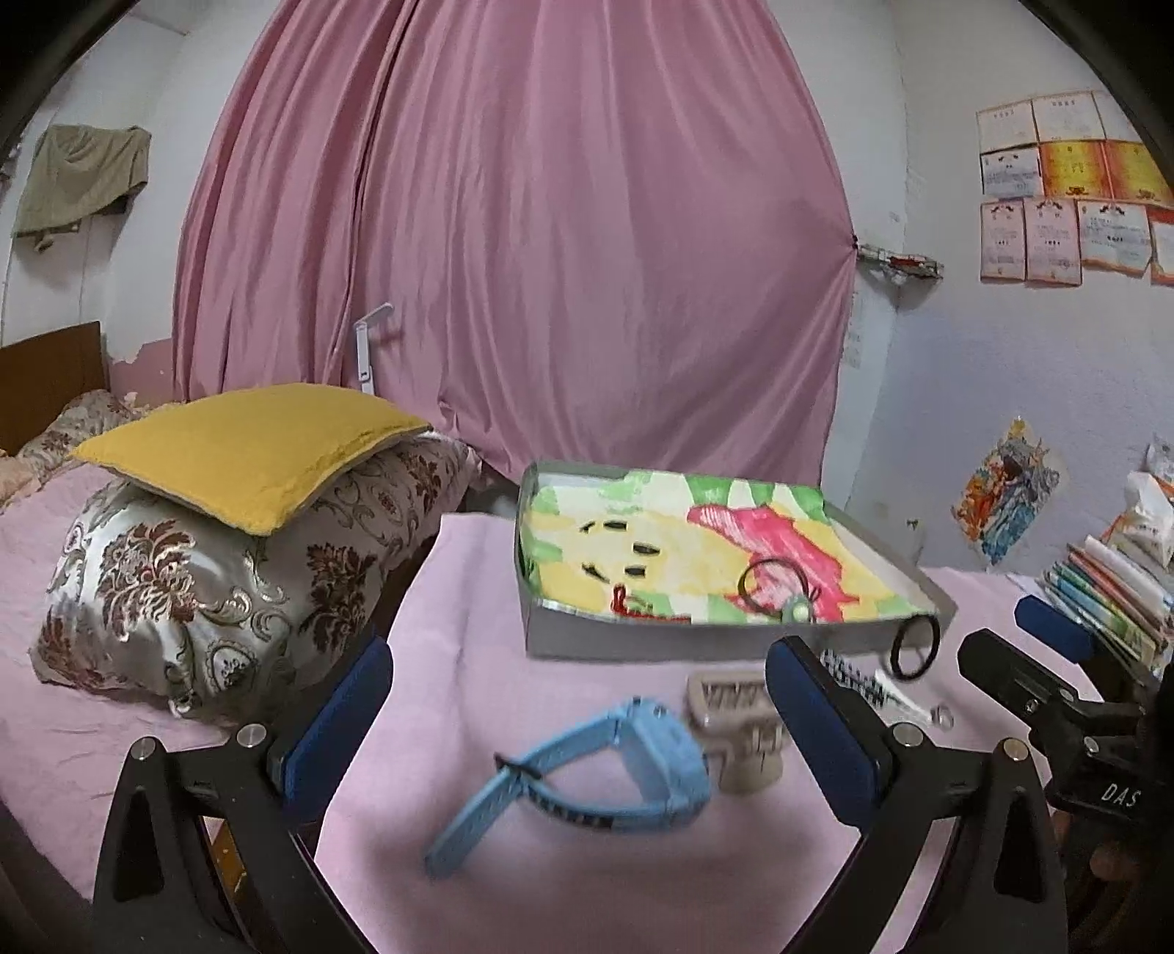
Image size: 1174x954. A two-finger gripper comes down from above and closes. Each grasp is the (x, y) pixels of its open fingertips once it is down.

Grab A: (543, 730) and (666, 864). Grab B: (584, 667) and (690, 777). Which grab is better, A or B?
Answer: A

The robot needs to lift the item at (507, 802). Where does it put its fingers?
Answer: [[572, 717], [613, 862]]

